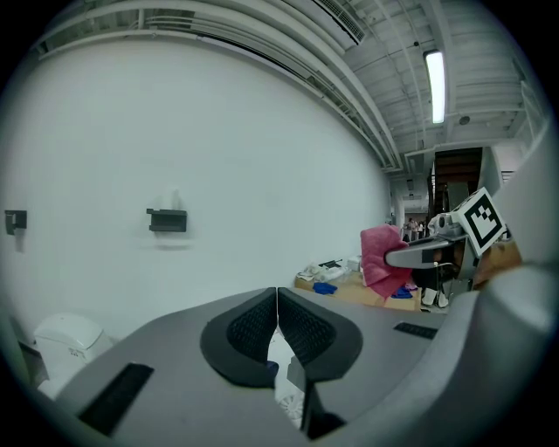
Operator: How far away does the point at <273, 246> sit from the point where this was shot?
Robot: around 84.3 cm
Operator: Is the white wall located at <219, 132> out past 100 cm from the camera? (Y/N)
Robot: N
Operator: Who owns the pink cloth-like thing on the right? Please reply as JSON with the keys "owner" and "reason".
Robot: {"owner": null, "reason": "The photo can't show who owns it."}
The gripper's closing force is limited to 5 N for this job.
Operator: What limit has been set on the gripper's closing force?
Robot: The closing force is limited to 5 N.
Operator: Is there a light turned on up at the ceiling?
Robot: Yes, there is.
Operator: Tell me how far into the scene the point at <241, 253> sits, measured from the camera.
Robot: around 71.9 cm
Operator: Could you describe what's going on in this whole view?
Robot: A wide, fisheye view shows dark gripper fingers in front of a grey surface, with a large plain white wall behind. On the right, another robot arm carrying a black-and-white square marker is next to something pink. Farther back there is a cluttered area under a high, white industrial ceiling.
